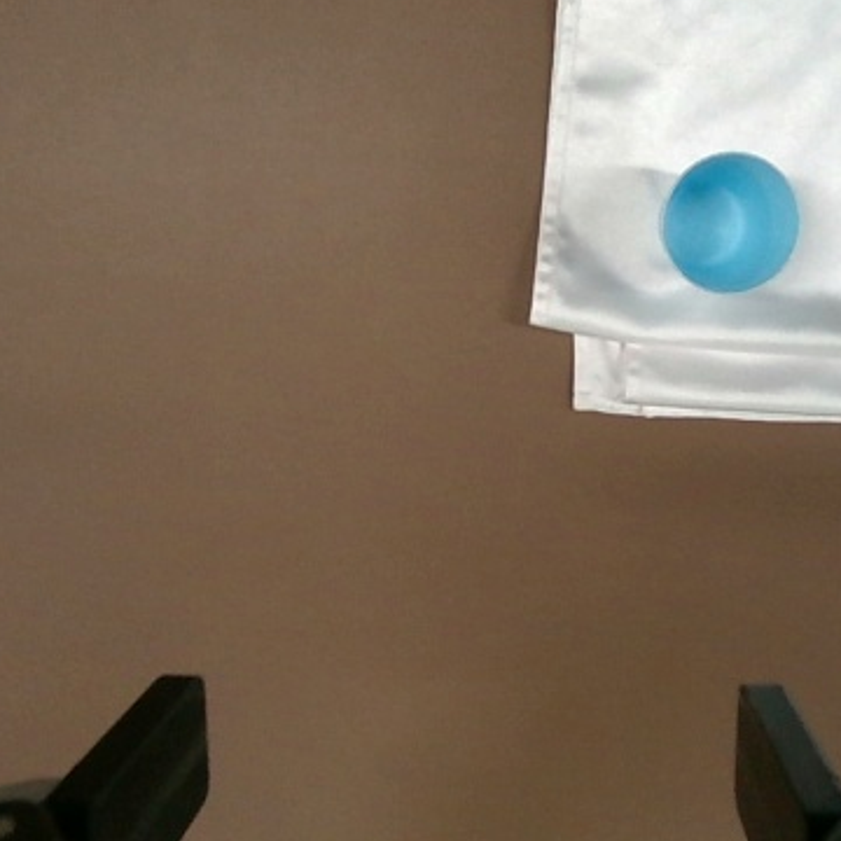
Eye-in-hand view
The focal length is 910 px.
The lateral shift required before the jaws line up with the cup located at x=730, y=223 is 4.6 in to the right.
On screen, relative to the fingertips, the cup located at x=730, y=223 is higher.
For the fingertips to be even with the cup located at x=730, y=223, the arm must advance 13.1 in.
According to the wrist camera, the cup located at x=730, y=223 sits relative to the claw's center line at 4.7 in up.
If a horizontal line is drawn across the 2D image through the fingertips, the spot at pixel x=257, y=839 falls below it.
